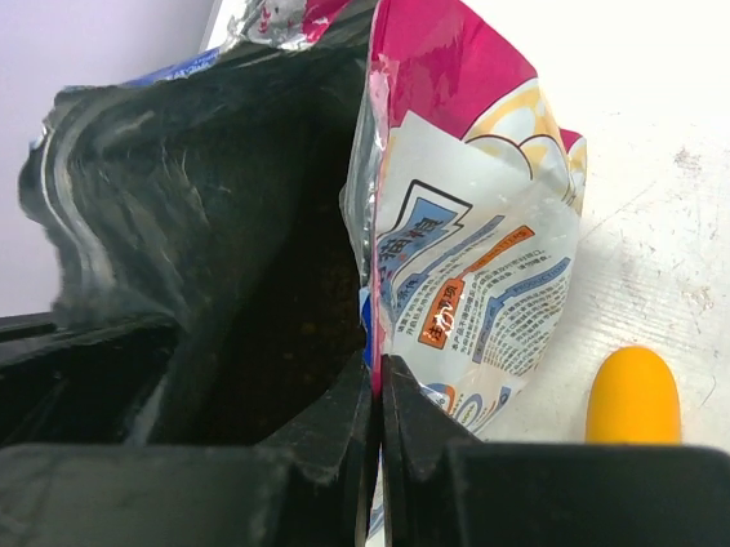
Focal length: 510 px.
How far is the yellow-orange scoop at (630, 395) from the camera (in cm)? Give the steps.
True size ≈ 5.4 cm
Opposite edges: (591, 395), (677, 395)
Size in the image = 677 - 591 = 86 px
Depth = focal length × true size / size in the image = 510 × 5.4 / 86 = 32.0 cm
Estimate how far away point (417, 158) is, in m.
0.144
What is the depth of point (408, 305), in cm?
18.0
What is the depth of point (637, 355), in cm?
34.4
